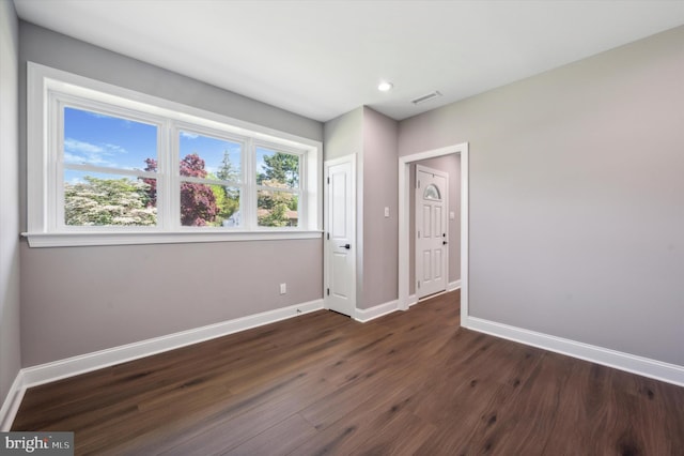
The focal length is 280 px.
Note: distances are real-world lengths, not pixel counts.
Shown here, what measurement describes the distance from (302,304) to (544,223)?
2.92m

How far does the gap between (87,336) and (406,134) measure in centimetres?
405

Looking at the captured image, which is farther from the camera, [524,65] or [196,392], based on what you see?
[524,65]

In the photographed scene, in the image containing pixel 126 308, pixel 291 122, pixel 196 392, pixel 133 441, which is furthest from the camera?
pixel 291 122

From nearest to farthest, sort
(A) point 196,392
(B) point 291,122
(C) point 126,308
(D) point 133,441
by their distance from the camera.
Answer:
(D) point 133,441
(A) point 196,392
(C) point 126,308
(B) point 291,122

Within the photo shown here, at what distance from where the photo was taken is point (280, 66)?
270 cm

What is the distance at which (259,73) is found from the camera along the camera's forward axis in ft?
9.21

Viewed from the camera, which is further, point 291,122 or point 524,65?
point 291,122

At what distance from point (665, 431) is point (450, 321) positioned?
190 cm

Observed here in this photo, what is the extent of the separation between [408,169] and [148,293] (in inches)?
134

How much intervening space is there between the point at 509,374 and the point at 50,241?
374 centimetres

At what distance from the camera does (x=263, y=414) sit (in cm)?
180

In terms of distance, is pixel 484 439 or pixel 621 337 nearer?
pixel 484 439

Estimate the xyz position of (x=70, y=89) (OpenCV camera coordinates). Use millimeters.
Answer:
(-2237, -1138, 2309)

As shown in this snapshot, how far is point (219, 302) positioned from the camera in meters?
3.04

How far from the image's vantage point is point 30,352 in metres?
2.09

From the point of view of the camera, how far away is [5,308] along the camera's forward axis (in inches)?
69.1

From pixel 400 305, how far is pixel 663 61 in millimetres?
3430

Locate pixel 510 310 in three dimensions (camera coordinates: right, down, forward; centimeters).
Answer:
(177, 87, 295)

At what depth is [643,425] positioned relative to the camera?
169 cm

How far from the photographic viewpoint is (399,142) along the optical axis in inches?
158

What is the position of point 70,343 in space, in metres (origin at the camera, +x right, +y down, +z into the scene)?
(-2.17, 0.91, 2.23)

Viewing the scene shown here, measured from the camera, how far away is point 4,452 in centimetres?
145
